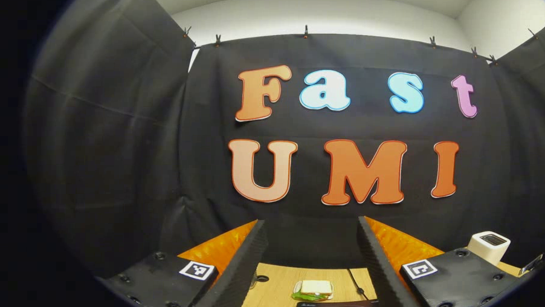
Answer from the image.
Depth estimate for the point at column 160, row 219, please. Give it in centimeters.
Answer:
The depth is 73.2 cm.
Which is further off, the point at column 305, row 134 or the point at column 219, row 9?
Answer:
It's the point at column 219, row 9.
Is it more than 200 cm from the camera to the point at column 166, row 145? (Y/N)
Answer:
N.
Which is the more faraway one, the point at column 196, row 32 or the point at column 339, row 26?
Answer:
The point at column 196, row 32, I'd say.
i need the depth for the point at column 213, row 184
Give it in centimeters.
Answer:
About 94.6 cm.
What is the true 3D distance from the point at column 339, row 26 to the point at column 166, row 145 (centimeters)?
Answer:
Approximately 227.4 cm.
